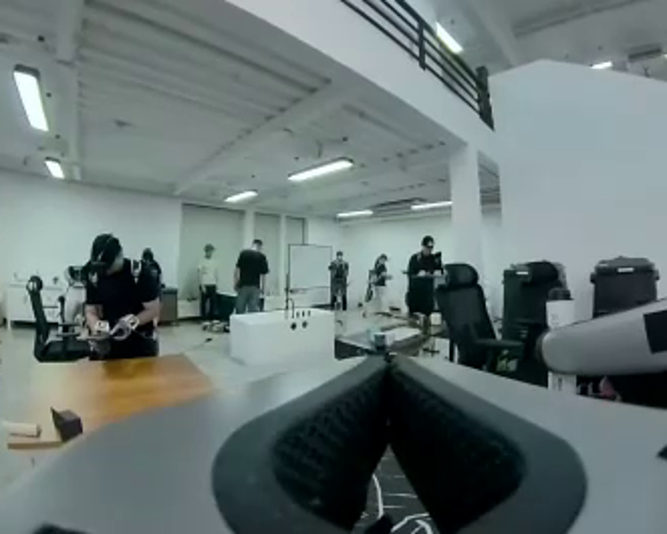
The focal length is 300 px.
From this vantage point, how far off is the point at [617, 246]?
2546 mm or so.
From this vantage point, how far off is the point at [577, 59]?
4691 mm or so.
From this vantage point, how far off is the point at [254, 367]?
4511 mm or so.
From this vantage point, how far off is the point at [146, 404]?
1427 mm or so.
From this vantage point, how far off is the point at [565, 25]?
3802 mm or so.
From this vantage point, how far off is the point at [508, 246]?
3479 mm or so.
